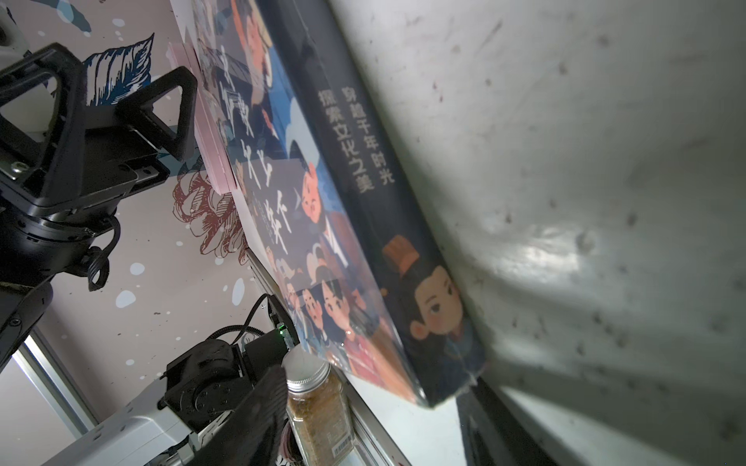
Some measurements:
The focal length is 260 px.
Reading the camera's view from left to right, is the gripper reached before the spice bottle at pixel x=317, y=400?
No.

Using top-left origin pixel coordinates, which of the spice bottle at pixel x=317, y=400 or the cartoon book at pixel x=379, y=316 has the minimum vertical coordinate?
The cartoon book.

Taking the top-left corner as the origin, which would have the maximum y pixel coordinate, the cartoon book at pixel x=379, y=316 or the spice bottle at pixel x=317, y=400?
The spice bottle.

